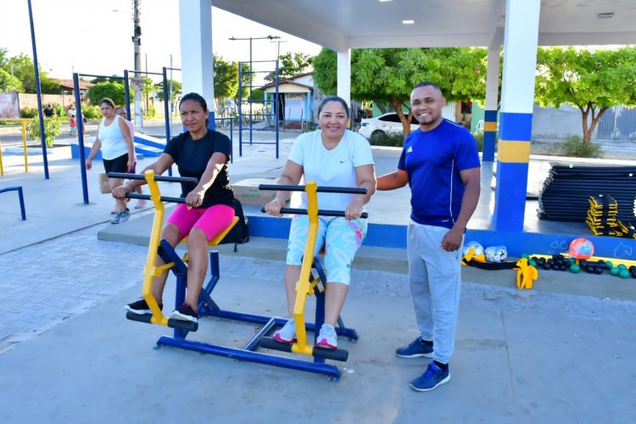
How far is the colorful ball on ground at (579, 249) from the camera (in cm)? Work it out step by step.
Opposite edges: (568, 249), (594, 249)
Actual span: about 24.9 cm
Span in the image = 594 - 568 = 26 px
Focal length: about 540 px
Depth = focal length * actual span / span in the image = 540 * 24.9 / 26 = 517.2 cm
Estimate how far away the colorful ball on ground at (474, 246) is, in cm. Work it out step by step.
Opposite edges: (463, 249), (484, 249)
Actual span: about 20.2 cm
Span in the image = 484 - 463 = 21 px
Depth = focal length * actual span / span in the image = 540 * 20.2 / 21 = 519.4 cm
